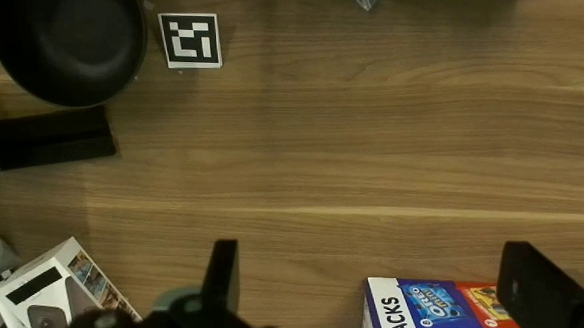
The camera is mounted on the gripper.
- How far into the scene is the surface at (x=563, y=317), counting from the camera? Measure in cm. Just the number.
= 12.6
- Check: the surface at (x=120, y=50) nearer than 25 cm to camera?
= No.
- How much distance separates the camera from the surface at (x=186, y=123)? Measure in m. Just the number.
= 0.630
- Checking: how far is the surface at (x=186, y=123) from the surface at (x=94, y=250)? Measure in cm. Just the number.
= 24.0
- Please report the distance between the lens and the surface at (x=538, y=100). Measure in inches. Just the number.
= 24.0
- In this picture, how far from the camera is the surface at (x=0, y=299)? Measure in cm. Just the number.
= 61.9
